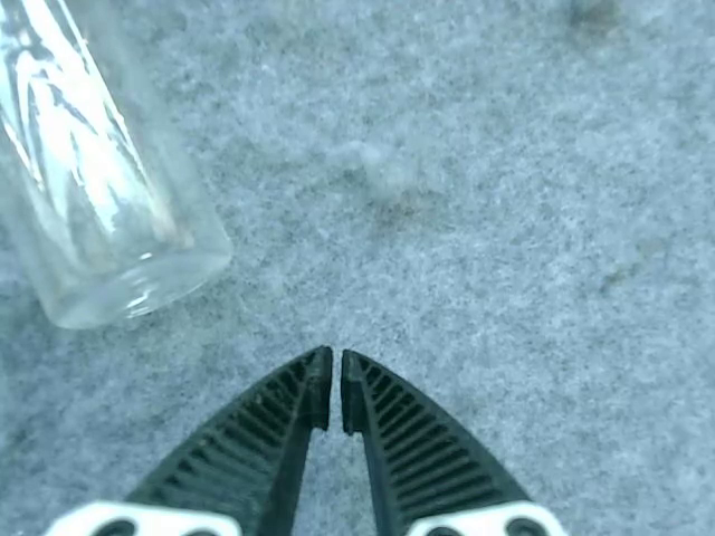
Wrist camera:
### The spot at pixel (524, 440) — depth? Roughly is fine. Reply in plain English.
The distance from the camera to the spot at pixel (524, 440) comes out to 5in.

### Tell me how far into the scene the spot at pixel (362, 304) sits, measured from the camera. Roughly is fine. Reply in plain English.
The spot at pixel (362, 304) has a depth from the camera of 5in.

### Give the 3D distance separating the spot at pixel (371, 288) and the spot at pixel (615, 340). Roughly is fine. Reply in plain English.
distance from the spot at pixel (371, 288) to the spot at pixel (615, 340) is roughly 3in

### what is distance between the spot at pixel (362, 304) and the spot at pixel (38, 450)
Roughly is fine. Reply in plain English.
The straight-line distance between the spot at pixel (362, 304) and the spot at pixel (38, 450) is 4in.

